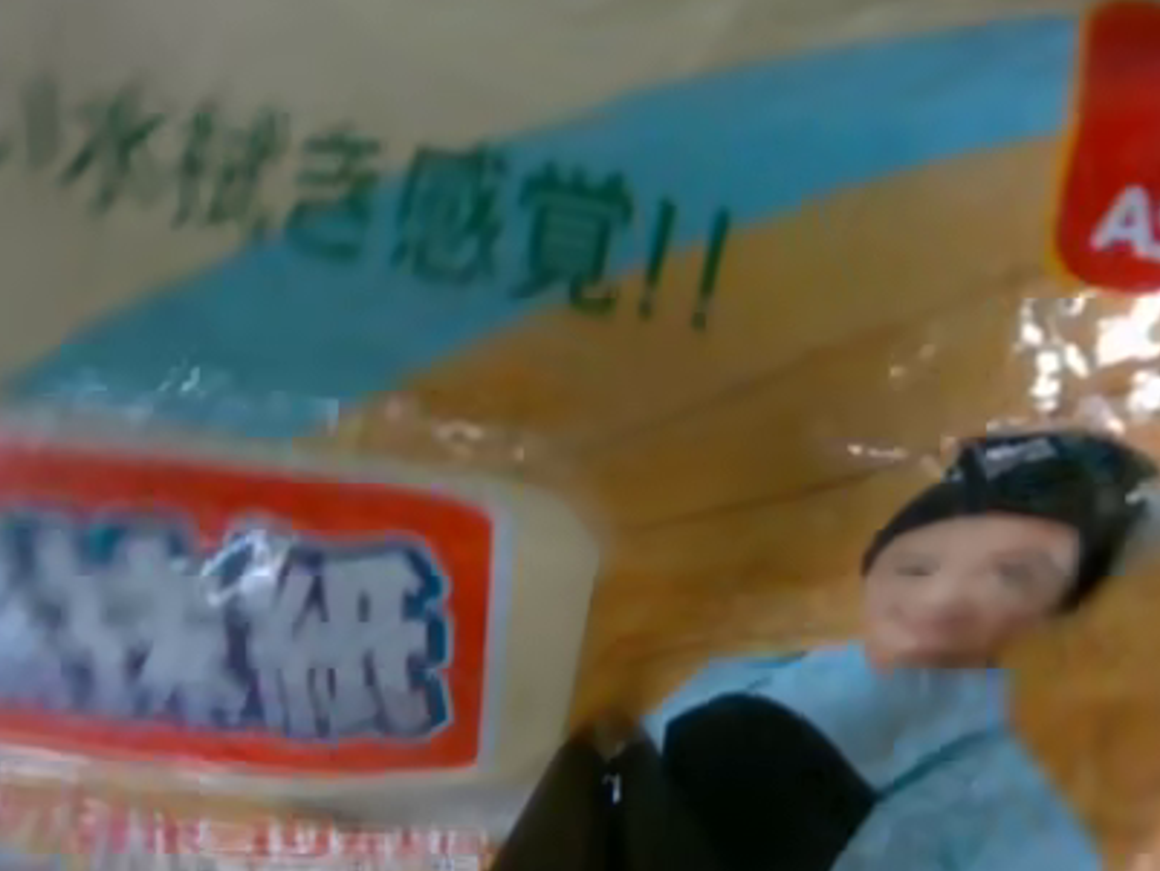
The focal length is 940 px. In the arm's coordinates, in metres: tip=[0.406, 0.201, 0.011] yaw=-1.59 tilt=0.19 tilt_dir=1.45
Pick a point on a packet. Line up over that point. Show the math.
Packet: pixel (432, 348)
Going straight down, the gripper lands at: (617, 745)
Error right in the image ≈ -0.019 m
Error up in the image ≈ 0.043 m
Image right, in the arm's axes = (cos(yaw), sin(yaw)) = (cos(-1.59), sin(-1.59)) = (-0.019, -1.000)
Image up, in the arm's axes = (-sin(yaw), cos(yaw)) = (1.000, -0.019)
Move = error right × image right + error up × image up = -0.019 × (-0.019, -1.000) + 0.043 × (1.000, -0.019) = (0.043, 0.018) m
New position = tip + move = (0.406, 0.201) + (0.043, 0.018) = (0.449, 0.219) m
Distance to move = √(0.043² + 0.018²) = 0.047 m
Lined up before the move (within 0.02 m)? 0.047 ≥ 0.02, so no
